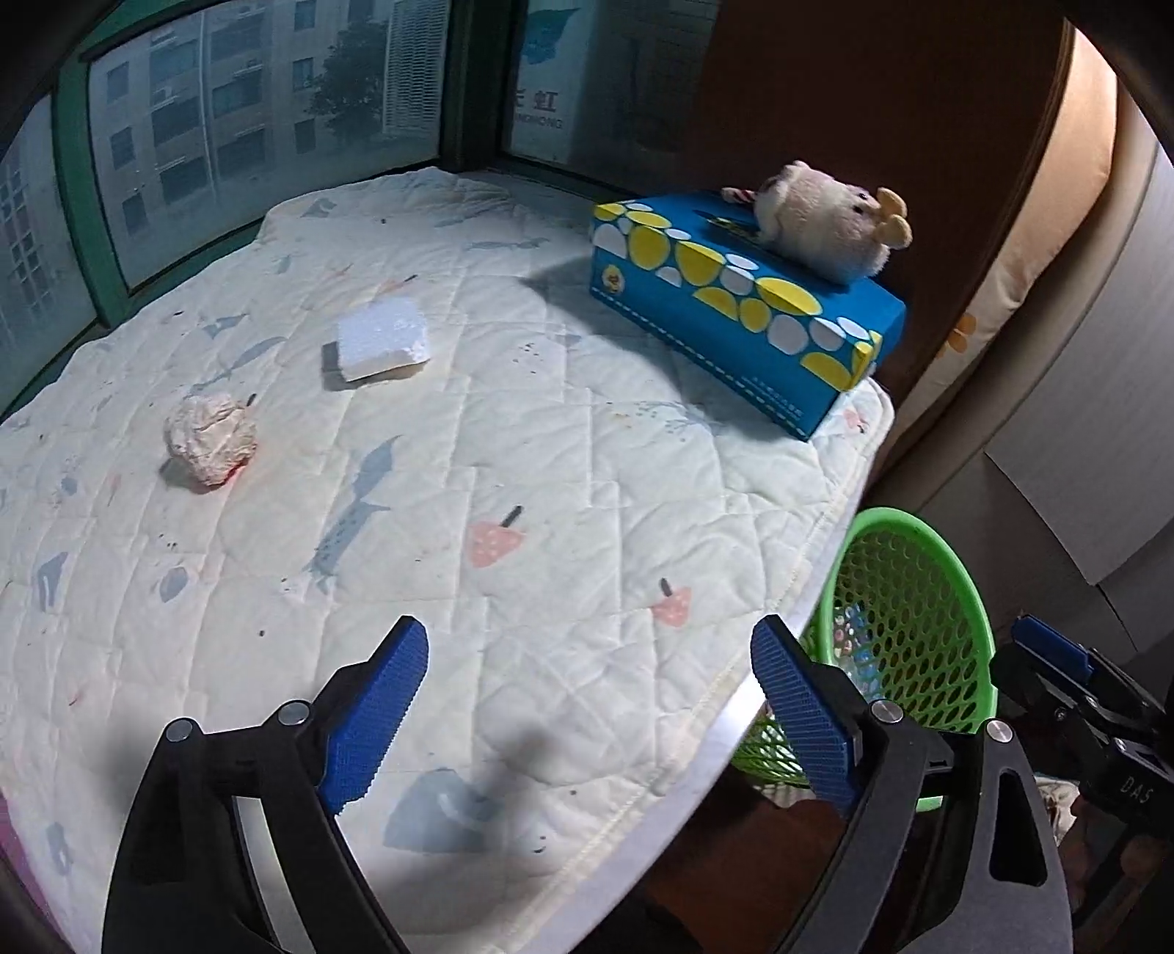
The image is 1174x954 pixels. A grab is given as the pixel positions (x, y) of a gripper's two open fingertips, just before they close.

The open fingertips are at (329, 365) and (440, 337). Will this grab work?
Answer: Yes

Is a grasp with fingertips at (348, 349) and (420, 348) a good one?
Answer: No

